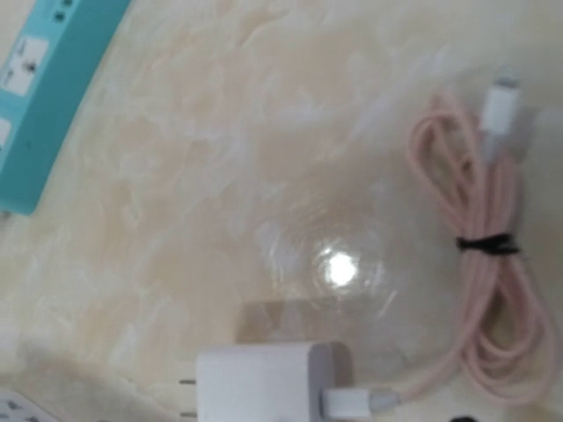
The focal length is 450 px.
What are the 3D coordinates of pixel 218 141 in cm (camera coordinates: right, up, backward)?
(-2.6, 3.1, -19.8)

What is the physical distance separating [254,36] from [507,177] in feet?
0.42

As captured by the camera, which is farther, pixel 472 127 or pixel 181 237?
pixel 181 237

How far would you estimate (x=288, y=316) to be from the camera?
6.64 inches

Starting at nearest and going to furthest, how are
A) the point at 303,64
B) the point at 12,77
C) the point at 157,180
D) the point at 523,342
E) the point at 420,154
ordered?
the point at 523,342, the point at 420,154, the point at 303,64, the point at 157,180, the point at 12,77

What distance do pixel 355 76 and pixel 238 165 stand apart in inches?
2.43

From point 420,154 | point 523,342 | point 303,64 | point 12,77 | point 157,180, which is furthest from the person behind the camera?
point 12,77

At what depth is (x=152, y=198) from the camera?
0.681ft

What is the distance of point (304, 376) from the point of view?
13.4 centimetres

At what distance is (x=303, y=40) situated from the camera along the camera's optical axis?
0.19 m

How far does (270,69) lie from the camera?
0.19 meters

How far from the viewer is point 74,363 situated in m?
0.21

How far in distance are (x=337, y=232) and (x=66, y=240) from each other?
0.15m

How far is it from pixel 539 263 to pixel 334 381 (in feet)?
0.27

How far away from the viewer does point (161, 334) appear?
0.625 feet

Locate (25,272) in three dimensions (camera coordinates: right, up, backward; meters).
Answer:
(-0.145, -0.035, -0.238)

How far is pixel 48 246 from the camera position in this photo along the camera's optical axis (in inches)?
9.16

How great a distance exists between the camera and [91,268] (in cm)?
21.6

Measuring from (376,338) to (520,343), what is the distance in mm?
49

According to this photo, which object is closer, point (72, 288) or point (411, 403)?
point (411, 403)

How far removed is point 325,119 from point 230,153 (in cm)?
4.4

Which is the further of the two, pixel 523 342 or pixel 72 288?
pixel 72 288

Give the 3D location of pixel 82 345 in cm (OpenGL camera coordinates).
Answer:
(-9.8, -6.7, -20.9)
